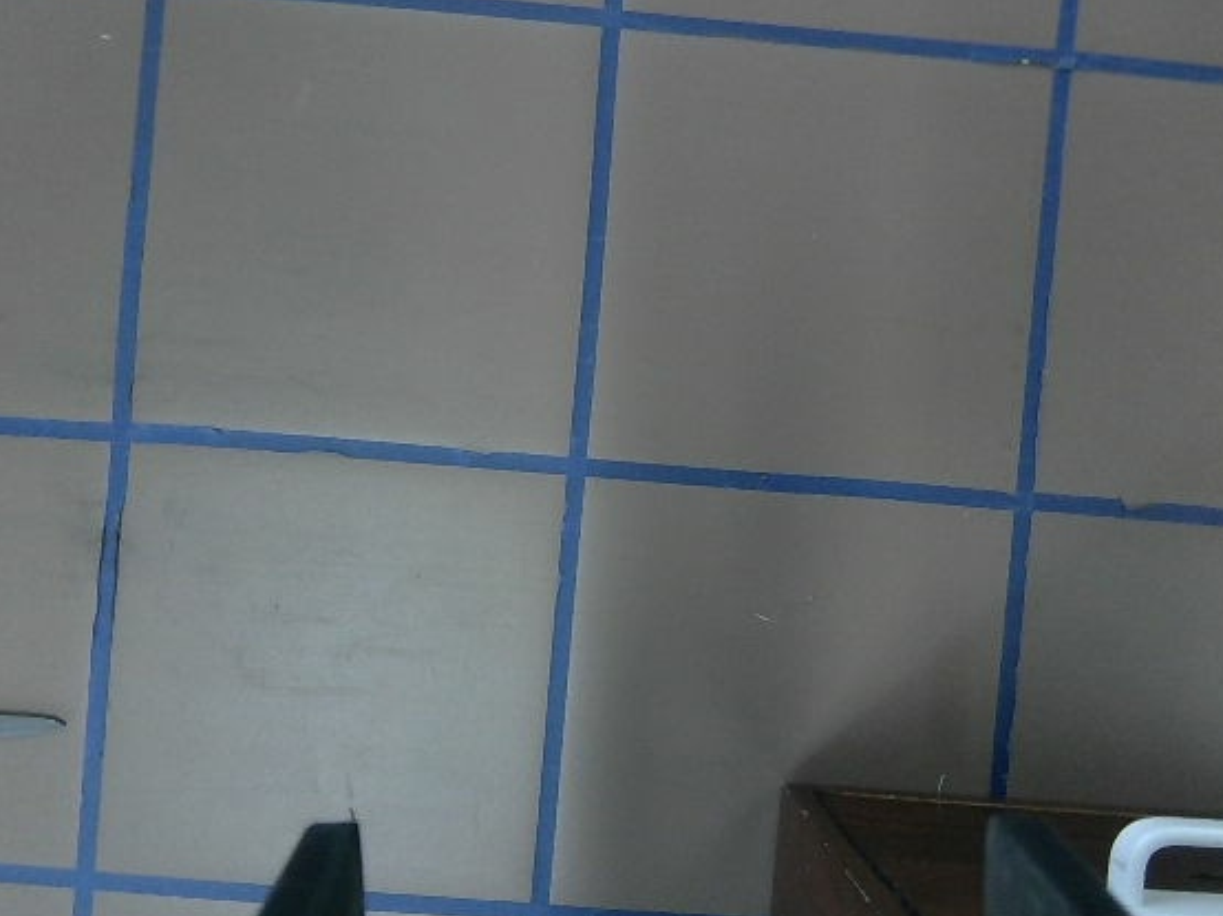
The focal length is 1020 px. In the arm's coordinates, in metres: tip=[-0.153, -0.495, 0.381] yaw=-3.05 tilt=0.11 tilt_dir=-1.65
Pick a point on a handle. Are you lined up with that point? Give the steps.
Handle: at (1144, 837)
Spot straight below the gripper: (599, 583)
Offset right in the image ≈ 0.201 m
Offset up in the image ≈ -0.081 m
Image right, in the arm's axes = (cos(yaw), sin(yaw)) = (cos(-3.05), sin(-3.05)) = (-0.996, -0.091)
Image up, in the arm's axes = (-sin(yaw), cos(yaw)) = (0.091, -0.996)
Move = offset right × image right + offset up × image up = 0.201 × (-0.996, -0.091) + (-0.081) × (0.091, -0.996) = (-0.208, 0.062) m
New position = tip + move = (-0.153, -0.495) + (-0.208, 0.062) = (-0.361, -0.433) m
Length of the move = √((-0.208)² + 0.062²) = 0.217 m
Lined up (within 0.02 m)? 0.217 ≥ 0.02, so no
